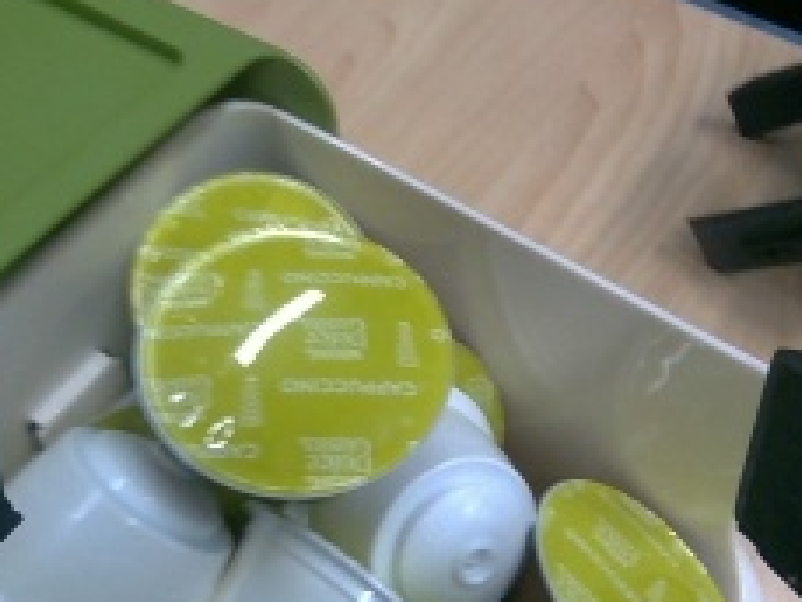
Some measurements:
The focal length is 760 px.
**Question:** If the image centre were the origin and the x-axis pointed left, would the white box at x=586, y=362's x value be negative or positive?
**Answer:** Negative.

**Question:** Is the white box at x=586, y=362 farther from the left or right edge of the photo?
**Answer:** Left.

